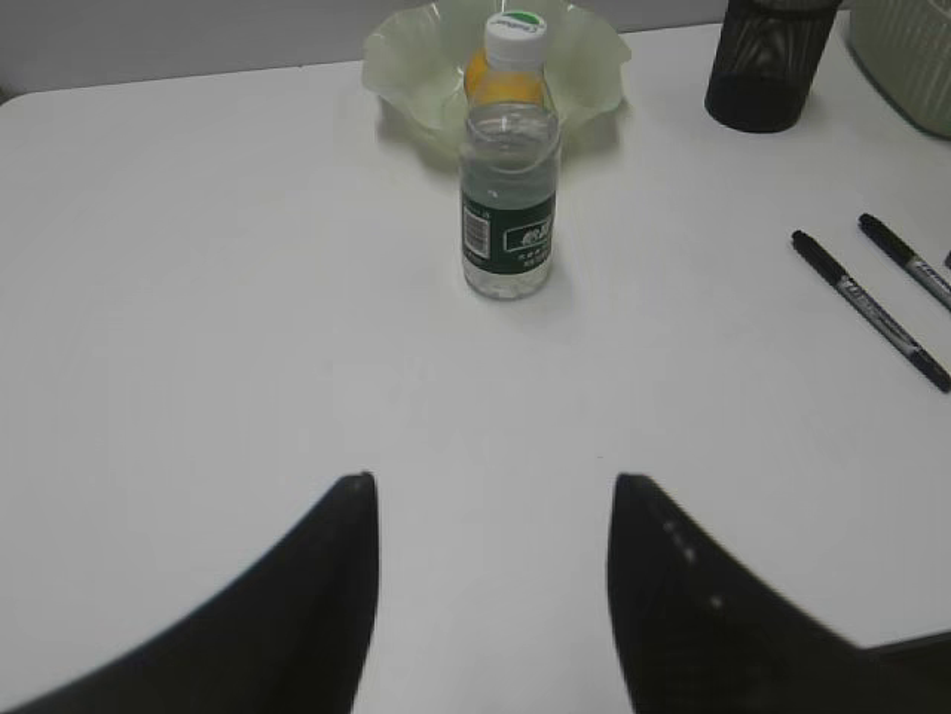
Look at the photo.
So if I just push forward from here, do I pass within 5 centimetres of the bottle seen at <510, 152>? Yes
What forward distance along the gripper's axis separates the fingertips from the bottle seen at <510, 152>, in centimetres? About 30.3 centimetres
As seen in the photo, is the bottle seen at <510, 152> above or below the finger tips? Above
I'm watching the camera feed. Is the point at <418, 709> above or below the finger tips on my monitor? Below
